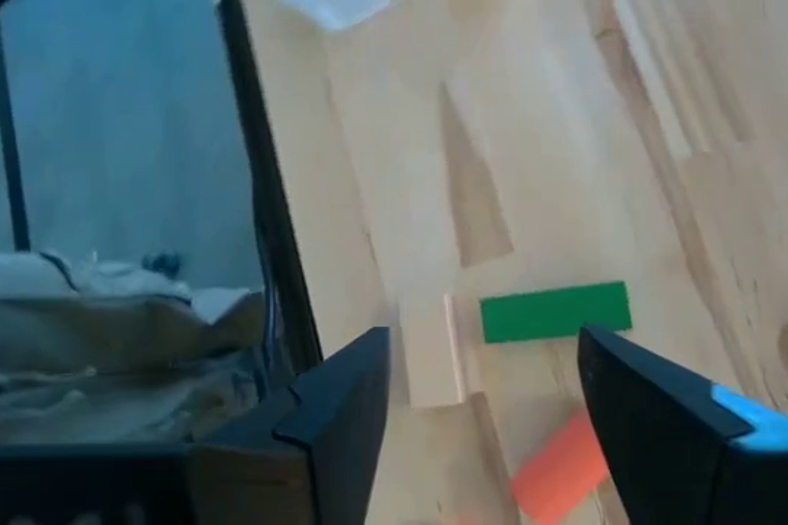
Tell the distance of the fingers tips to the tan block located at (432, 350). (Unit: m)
0.159
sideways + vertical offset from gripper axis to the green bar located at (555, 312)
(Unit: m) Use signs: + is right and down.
(0.046, 0.055)
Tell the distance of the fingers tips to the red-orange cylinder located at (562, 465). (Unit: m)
0.149
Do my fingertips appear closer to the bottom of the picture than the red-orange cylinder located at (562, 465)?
no
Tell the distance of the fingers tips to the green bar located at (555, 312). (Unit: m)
0.145
